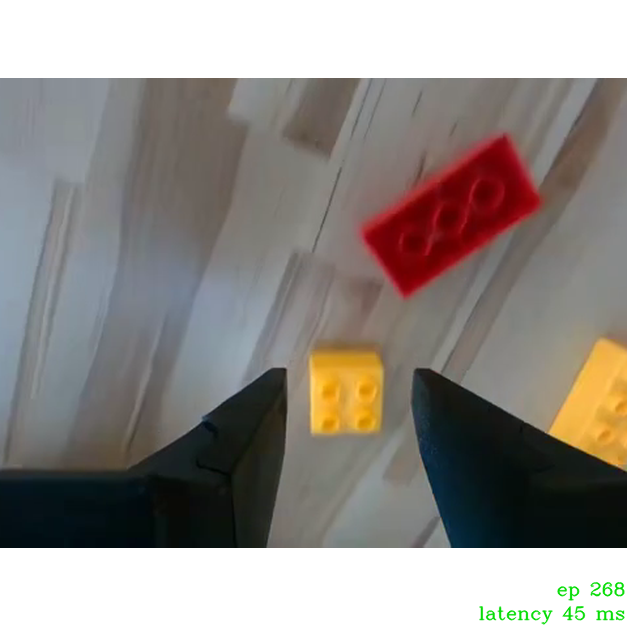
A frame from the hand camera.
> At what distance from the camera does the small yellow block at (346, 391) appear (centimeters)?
18.6 cm
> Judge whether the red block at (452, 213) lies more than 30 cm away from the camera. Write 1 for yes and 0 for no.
0
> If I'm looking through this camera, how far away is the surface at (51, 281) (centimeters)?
18.9 cm
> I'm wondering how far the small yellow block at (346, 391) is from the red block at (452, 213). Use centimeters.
8.7 cm
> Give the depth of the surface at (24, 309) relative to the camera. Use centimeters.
19.3 cm
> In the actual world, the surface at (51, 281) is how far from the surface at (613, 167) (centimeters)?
25.4 cm
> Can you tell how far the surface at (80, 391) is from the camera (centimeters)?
20.7 cm
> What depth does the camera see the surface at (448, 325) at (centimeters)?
19.9 cm
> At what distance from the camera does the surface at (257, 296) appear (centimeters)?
19.2 cm
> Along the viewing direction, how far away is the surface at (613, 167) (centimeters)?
18.3 cm
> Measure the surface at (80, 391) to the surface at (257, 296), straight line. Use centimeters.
10.2 cm
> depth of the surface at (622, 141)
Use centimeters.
18.1 cm
